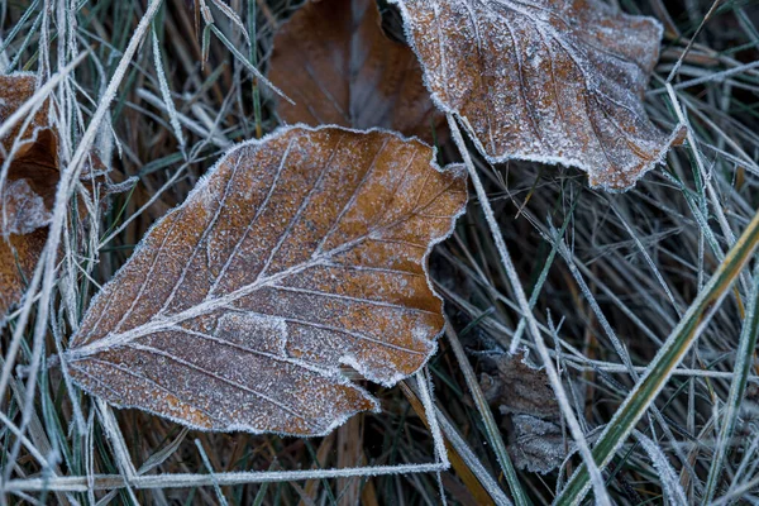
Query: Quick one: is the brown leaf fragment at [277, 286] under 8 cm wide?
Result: Yes.
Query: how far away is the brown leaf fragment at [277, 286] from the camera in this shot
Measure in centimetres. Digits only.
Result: 18.4
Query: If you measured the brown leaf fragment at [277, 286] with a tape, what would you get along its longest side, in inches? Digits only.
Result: 3.1
